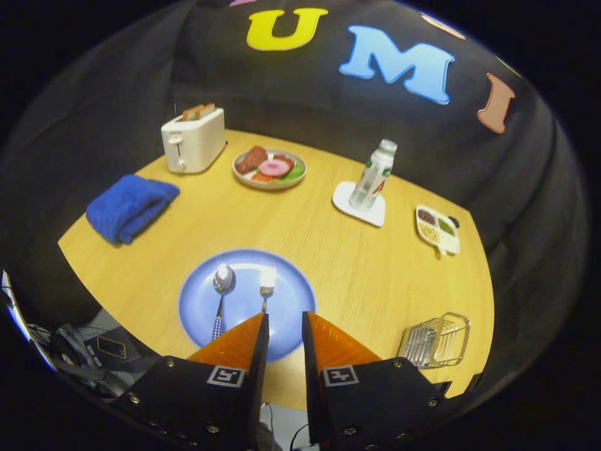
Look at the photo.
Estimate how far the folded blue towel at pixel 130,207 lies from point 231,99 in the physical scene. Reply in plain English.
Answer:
They're about 56.4 centimeters apart.
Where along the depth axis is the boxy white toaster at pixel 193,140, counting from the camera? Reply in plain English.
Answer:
Roughly 38.9 centimeters from the viewpoint.
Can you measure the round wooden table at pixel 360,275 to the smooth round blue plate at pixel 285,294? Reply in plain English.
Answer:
approx 13.7 centimeters
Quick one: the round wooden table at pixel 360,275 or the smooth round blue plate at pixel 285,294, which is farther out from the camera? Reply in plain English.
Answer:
I think the round wooden table.
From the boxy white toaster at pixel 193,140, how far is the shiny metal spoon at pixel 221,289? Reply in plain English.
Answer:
37.9 centimeters or so.
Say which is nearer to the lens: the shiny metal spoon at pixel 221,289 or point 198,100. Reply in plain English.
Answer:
Pretty sure it's the shiny metal spoon at pixel 221,289.
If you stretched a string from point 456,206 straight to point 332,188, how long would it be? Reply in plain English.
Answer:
Close to 48.6 centimeters.
